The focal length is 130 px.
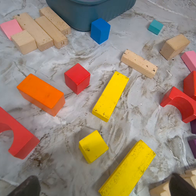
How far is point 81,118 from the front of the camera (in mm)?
203

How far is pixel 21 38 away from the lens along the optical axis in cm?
23.9

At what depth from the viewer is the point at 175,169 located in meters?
0.186

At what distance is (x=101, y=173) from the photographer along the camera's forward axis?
170mm

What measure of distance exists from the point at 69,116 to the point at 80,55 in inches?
4.86

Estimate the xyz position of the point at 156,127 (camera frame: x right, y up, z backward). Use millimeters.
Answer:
(100, -48, -213)

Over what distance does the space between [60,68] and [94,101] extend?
0.085 m

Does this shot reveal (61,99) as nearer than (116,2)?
Yes

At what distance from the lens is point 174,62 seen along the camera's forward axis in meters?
0.296

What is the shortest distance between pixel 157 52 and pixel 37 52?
10.10 inches

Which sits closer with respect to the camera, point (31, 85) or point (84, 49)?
point (31, 85)

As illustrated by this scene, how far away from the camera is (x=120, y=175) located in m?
0.160

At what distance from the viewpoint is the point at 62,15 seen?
288 mm

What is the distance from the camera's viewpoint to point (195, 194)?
0.216ft

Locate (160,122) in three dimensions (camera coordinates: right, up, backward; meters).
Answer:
(0.108, -0.040, -0.219)

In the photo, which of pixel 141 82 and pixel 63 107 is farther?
pixel 141 82
